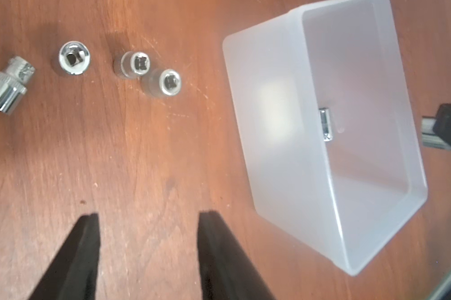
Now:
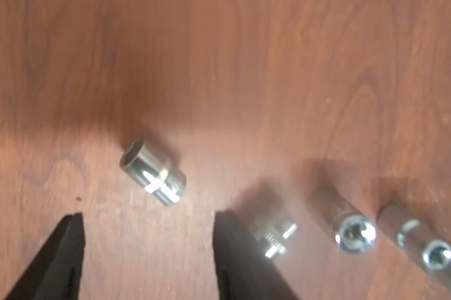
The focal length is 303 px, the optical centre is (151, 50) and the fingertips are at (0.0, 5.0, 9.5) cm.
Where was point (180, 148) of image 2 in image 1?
out of view
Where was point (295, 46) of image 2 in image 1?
out of view
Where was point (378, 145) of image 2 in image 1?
[97, 8]
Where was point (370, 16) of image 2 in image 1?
out of view
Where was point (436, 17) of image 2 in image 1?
out of view
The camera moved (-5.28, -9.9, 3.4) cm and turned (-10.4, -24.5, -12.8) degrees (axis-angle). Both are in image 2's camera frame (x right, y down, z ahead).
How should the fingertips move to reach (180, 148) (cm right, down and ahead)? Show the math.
Match in image 1: out of view, so can't triangulate
Depth ~ 13.5 cm
Right of the camera ~ 1.3 cm
Down from the camera ~ 4.1 cm
Offset = (right, down, depth) - fingertips = (1.3, 4.1, 13.5) - (0.0, 5.0, 9.5) = (1.3, -0.9, 4.0) cm
Between the fingers? no
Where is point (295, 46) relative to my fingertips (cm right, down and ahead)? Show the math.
Match in image 1: out of view, so can't triangulate
Depth ~ 13.4 cm
Right of the camera = (x - centre x) * depth / focal length = (295 - 151) * 13.4 / 303 = 6.4 cm
Down from the camera = (y - centre y) * depth / focal length = (46 - 50) * 13.4 / 303 = -0.2 cm
Offset = (right, down, depth) - fingertips = (6.4, -0.2, 13.4) - (0.0, 5.0, 9.5) = (6.4, -5.2, 3.9) cm
Between the fingers? no
